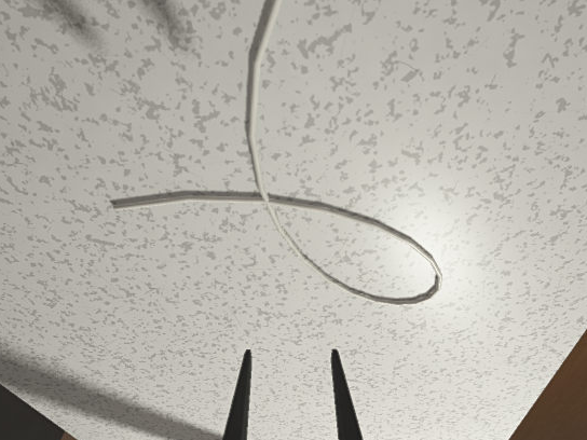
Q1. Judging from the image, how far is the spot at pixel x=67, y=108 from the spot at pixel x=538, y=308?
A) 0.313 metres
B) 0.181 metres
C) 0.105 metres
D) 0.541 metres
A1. A

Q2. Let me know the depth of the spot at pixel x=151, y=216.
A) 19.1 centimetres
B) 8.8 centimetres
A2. A

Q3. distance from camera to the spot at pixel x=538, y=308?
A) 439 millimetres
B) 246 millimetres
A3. B

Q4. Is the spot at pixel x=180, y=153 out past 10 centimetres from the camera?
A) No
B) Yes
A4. B

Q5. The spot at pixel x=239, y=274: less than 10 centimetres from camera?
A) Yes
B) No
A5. B

